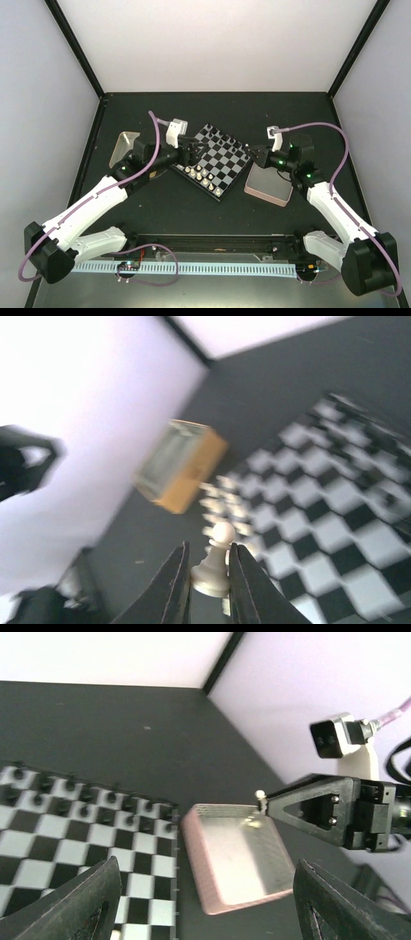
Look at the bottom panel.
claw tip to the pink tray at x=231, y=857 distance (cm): 38
